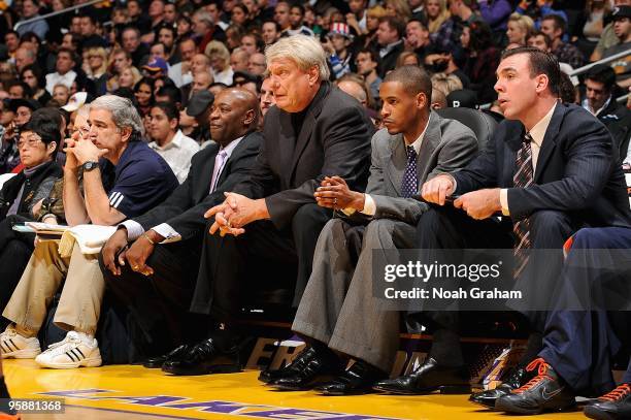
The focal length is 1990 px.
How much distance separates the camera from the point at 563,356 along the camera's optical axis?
304 inches

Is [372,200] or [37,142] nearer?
[372,200]

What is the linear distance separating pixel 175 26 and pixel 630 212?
19.6 metres

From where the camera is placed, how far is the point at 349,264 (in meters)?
9.34

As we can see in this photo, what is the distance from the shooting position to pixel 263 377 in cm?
972

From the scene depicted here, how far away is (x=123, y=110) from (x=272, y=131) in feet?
5.85

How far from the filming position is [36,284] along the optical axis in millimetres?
12118

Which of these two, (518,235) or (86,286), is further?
(86,286)

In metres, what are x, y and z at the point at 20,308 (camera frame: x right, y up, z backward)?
(-1.79, -0.59, -12.09)

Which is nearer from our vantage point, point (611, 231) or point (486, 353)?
point (611, 231)

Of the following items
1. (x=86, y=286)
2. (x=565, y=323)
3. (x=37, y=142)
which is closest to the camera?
(x=565, y=323)

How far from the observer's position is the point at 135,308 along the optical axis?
37.0ft

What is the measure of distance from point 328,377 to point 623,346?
5.93 feet

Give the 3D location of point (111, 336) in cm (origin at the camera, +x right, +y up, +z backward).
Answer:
(-117, -73, -1149)

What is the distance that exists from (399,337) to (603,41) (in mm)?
10855

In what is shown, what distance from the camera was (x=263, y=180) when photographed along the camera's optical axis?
10.7m

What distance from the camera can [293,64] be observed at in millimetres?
10161

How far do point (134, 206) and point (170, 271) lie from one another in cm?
101

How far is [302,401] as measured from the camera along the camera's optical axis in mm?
8698

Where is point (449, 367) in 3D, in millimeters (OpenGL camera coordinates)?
(594, -702, -8863)

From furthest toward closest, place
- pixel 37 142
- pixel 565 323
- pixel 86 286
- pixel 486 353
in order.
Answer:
pixel 37 142 > pixel 86 286 > pixel 486 353 > pixel 565 323

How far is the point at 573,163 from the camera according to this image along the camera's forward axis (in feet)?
27.5

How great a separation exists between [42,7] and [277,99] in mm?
22398
